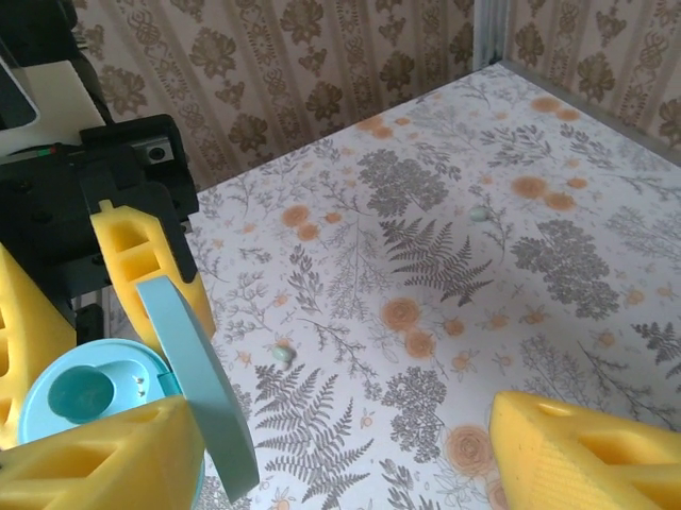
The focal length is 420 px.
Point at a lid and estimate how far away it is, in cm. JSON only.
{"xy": [197, 369], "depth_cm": 8.9}
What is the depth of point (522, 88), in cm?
65.3
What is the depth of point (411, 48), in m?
0.716
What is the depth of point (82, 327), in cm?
50.9
